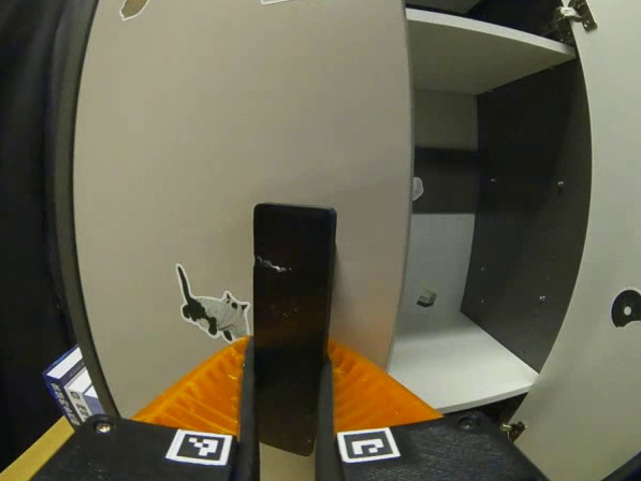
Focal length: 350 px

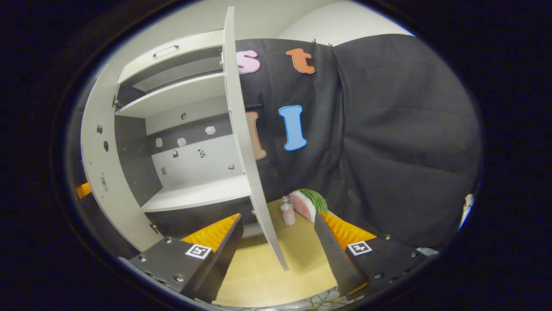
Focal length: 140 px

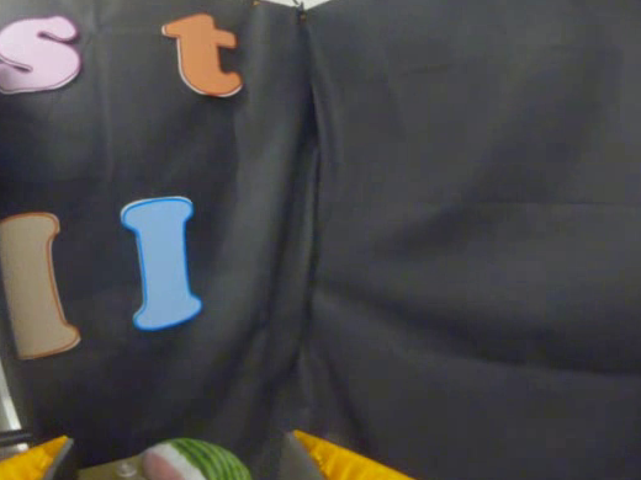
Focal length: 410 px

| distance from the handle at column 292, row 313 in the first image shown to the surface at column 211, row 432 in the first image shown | 54 millimetres. |
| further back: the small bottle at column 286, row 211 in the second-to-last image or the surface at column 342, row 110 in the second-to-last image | The surface at column 342, row 110 in the second-to-last image. |
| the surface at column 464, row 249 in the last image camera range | 670 millimetres. |
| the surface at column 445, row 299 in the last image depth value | 692 millimetres. |
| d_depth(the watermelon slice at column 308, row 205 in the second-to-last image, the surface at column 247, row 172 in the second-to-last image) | 452 millimetres. |
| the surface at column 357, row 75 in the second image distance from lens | 587 millimetres. |
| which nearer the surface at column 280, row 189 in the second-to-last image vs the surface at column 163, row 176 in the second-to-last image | The surface at column 163, row 176 in the second-to-last image. |
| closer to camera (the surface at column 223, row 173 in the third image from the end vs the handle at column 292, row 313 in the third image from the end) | The handle at column 292, row 313 in the third image from the end. |
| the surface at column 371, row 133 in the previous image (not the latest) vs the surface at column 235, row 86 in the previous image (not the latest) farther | The surface at column 371, row 133 in the previous image (not the latest). |
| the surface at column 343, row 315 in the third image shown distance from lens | 873 millimetres. |
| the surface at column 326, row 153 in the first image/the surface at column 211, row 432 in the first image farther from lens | The surface at column 326, row 153 in the first image. |
